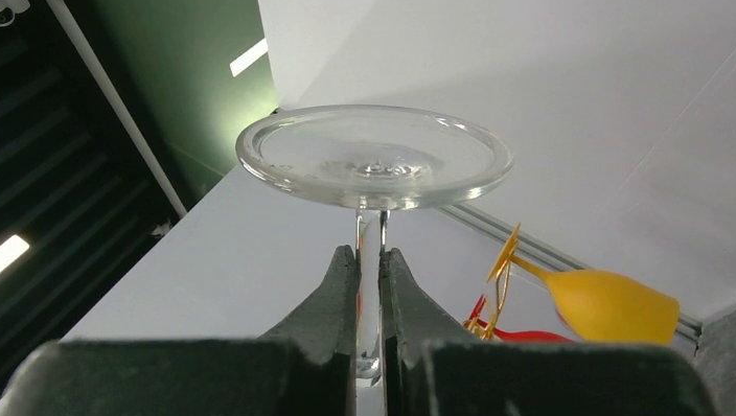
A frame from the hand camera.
Query: How far does the spot at pixel (161, 19) lie from the point of view of this shot?
(a) 17.2 inches
(b) 30.9 inches
(c) 55.4 inches
Result: (c) 55.4 inches
Query: what's the real distance the spot at pixel (161, 19) to the spot at pixel (200, 100)
(a) 12.1 inches
(b) 7.5 inches
(c) 19.4 inches
(d) 4.7 inches
Result: (a) 12.1 inches
Query: Of the spot at pixel (705, 102) and the spot at pixel (200, 100), which one is farther from the camera?
(a) the spot at pixel (705, 102)
(b) the spot at pixel (200, 100)
Result: (b) the spot at pixel (200, 100)
